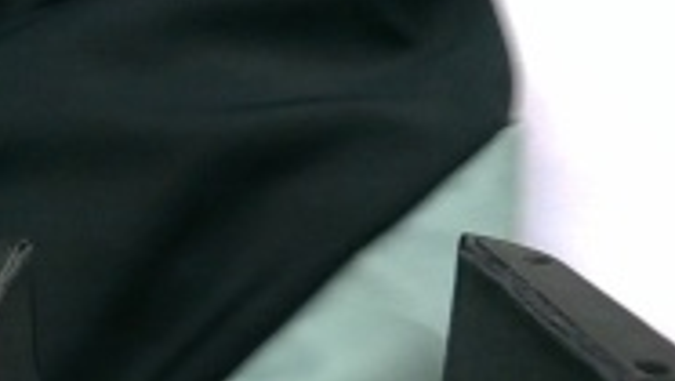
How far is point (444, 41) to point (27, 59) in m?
0.11 m
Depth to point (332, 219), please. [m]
0.18 m
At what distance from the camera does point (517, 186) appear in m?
0.19 m
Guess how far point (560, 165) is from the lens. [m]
0.19 m
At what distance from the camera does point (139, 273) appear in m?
0.17 m
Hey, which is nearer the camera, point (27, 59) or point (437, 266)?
Point (437, 266)
